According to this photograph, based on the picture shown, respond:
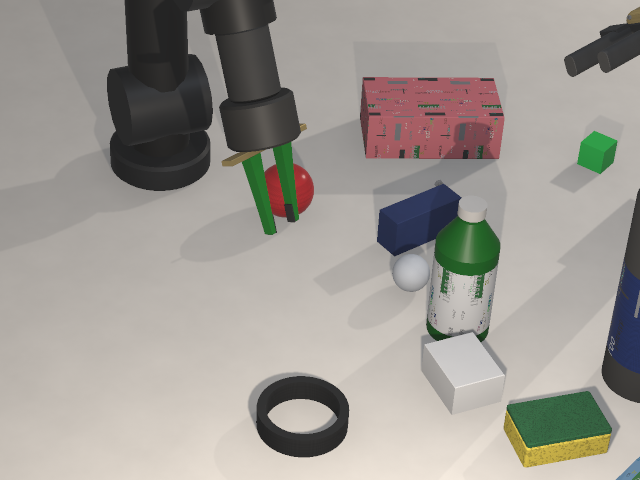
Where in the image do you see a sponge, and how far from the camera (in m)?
(557, 429), 1.621 m

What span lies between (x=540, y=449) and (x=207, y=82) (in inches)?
24.38

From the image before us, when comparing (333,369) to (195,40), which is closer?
(333,369)

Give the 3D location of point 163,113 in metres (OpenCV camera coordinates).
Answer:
(-0.185, -0.150, 1.914)

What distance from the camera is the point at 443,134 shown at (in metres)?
2.03

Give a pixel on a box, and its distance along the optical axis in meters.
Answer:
[462,373], 1.674 meters

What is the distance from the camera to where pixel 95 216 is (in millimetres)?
1922

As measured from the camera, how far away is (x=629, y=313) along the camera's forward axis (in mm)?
1654

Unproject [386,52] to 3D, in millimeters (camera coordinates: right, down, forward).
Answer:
(92, -260, 2249)

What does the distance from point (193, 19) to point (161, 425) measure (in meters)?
0.82

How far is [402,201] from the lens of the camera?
74.45 inches

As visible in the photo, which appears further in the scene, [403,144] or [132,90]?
[403,144]

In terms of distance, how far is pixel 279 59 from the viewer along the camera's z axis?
2.22 metres

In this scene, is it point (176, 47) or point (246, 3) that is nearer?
point (246, 3)

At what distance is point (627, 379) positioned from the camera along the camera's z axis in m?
1.70

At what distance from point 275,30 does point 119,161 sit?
1.375ft

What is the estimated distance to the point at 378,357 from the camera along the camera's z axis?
5.730 feet

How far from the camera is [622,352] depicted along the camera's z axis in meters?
1.69

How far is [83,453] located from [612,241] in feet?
2.29
